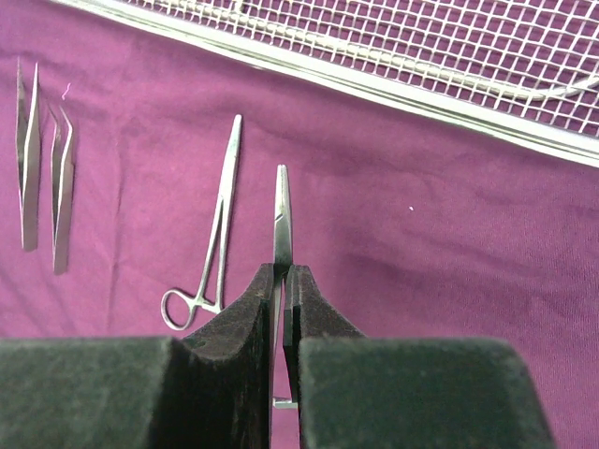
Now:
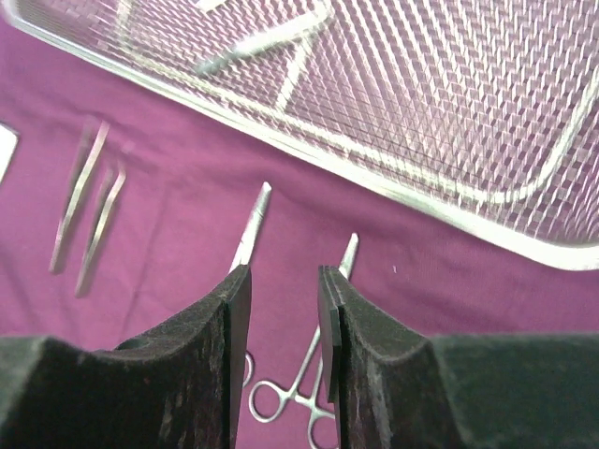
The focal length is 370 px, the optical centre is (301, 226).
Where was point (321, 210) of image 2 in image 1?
[309, 139]
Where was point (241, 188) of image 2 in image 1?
[206, 124]
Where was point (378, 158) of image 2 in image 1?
[377, 56]
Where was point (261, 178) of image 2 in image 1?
[228, 108]
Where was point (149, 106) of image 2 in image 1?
[79, 32]
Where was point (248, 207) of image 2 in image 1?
[220, 150]
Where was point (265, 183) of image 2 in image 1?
[236, 117]
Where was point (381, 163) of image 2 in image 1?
[382, 61]
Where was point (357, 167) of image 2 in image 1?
[349, 71]
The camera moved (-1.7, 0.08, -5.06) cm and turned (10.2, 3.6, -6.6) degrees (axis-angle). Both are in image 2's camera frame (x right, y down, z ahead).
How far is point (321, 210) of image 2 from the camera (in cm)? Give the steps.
In image 1: (309, 139)
Lens distortion: small
Corrected for the turn = (309, 139) rotated by (-10.2, -3.6, 6.6) degrees = (292, 206)
Disparity in x = 292 - 321 = -29 px
Pixels from centre = 292 - 301 = -9 px
Depth = (focal length * move right - pixels from centre * move ahead) / disparity = (370 * (-1.7) - (-9) * (-5.06)) / (-29) = (-629 - 45.54) / (-29) = -674.54 / (-29) = 23.3 cm
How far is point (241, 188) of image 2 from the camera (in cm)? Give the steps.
In image 1: (206, 124)
Lens distortion: small
Corrected for the turn = (206, 124) rotated by (-10.2, -3.6, 6.6) degrees = (193, 180)
Disparity in x = 193 - 241 = -48 px
Pixels from centre = 193 - 301 = -108 px
Depth = (focal length * move right - pixels from centre * move ahead) / disparity = (370 * (-1.7) - (-108) * (-5.06)) / (-48) = (-629 - 546.48) / (-48) = -1175.48 / (-48) = 24.5 cm
